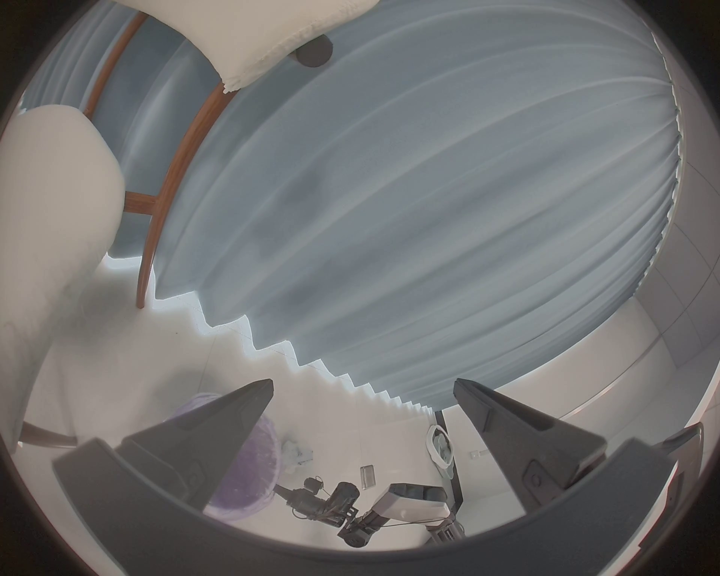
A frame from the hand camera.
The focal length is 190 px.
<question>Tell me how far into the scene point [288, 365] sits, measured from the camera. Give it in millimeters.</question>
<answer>I'd say 797 mm.</answer>
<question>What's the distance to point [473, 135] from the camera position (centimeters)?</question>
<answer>I'd estimate 26.7 cm.</answer>
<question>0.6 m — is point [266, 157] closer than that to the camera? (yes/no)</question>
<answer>yes</answer>
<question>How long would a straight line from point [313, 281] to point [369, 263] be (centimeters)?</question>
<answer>My estimate is 17.2 cm.</answer>
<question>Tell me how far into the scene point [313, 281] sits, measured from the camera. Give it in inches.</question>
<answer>About 21.7 in.</answer>
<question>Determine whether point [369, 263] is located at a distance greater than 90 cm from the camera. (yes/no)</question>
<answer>no</answer>
